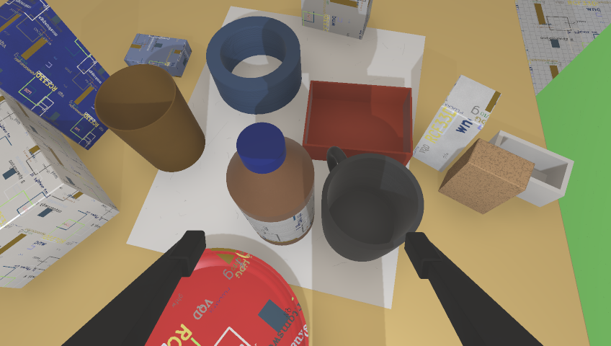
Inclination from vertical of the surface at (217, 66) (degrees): 90
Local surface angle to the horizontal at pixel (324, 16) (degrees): 90
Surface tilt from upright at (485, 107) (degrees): 90
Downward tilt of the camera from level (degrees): 67
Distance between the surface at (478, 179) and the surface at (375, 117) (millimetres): 138
